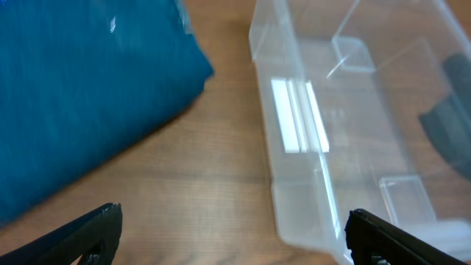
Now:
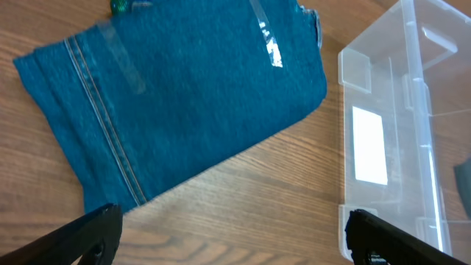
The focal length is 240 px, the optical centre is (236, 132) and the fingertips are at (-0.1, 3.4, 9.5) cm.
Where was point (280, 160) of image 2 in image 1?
[187, 152]
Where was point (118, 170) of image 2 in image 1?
out of view
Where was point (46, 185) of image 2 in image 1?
out of view
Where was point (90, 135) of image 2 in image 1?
out of view
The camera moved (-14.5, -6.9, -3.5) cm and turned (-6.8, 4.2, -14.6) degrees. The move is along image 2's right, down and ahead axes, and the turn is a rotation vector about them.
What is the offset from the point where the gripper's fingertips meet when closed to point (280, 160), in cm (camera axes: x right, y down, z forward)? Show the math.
Match in image 1: (187, 152)
Lens distortion: small
With the camera's turn undone = (187, 152) rotated by (6.8, -4.2, 14.6) degrees = (169, 108)
Shift in x = 169 - 280 = -111 px
Pixels from centre = 169 - 236 = -67 px
Depth = (focal length * move right - pixels from centre * move ahead) / shift = (240 * (-14.5) - (-67) * (-3.5)) / (-111) = (-3480 - 234.5) / (-111) = -3714.5 / (-111) = 33.5 cm
Right of the camera = (x - centre x) * depth / focal length = (280 - 236) * 33.5 / 240 = 6.1 cm
Down from the camera = (y - centre y) * depth / focal length = (160 - 132) * 33.5 / 240 = 3.9 cm
From the fingertips = (right, down, depth) - fingertips = (6.1, 3.9, 33.5) - (-0.1, 3.4, 9.5) = (6.2, 0.5, 24.0) cm
Between the fingers? no
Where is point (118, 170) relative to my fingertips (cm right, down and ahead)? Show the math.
Match in image 1: out of view, so can't triangulate
Estimated depth ≈ 21.8 cm
Right of the camera = (x - centre x) * depth / focal length = (118 - 236) * 21.8 / 240 = -10.7 cm
Down from the camera = (y - centre y) * depth / focal length = (170 - 132) * 21.8 / 240 = 3.5 cm
From the fingertips = (right, down, depth) - fingertips = (-10.7, 3.5, 21.8) - (-0.1, 3.4, 9.5) = (-10.6, 0.1, 12.3) cm
Between the fingers? no
